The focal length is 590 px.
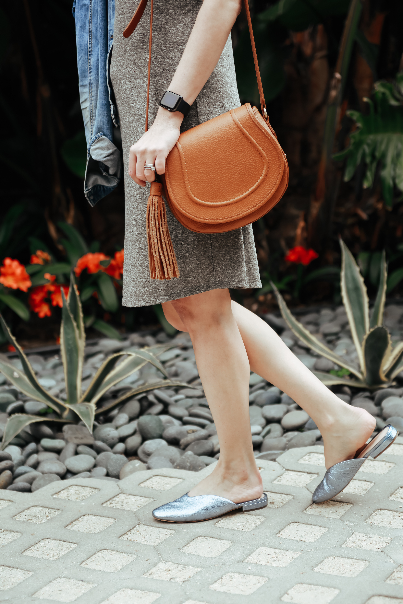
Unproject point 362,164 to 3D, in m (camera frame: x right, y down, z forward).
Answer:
(1.20, -1.03, 4.38)

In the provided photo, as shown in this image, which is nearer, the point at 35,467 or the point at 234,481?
the point at 234,481

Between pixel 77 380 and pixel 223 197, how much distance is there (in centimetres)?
131

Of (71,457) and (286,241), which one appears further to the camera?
(286,241)

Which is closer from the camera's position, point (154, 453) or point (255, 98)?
point (154, 453)

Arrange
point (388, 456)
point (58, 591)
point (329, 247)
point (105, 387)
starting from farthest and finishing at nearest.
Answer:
1. point (329, 247)
2. point (105, 387)
3. point (388, 456)
4. point (58, 591)

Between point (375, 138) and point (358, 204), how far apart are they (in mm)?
1075

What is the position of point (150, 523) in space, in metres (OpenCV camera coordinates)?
(-0.13, 0.57, 1.50)

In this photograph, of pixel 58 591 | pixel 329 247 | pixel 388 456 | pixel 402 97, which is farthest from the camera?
pixel 329 247

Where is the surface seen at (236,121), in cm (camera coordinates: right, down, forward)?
(8, -40, 132)

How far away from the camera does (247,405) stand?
4.95ft

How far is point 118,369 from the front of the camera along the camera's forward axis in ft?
8.20

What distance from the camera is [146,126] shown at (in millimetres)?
1347

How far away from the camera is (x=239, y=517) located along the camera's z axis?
4.92 ft

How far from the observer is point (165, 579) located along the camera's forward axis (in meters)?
1.23

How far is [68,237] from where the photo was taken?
14.1 feet

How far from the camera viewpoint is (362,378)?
2467mm

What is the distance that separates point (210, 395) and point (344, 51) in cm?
296

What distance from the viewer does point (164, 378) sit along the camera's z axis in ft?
8.95

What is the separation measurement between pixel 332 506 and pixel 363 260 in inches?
109

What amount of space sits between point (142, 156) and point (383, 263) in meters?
1.48

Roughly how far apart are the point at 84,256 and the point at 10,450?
172cm

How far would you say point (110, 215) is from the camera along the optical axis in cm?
493
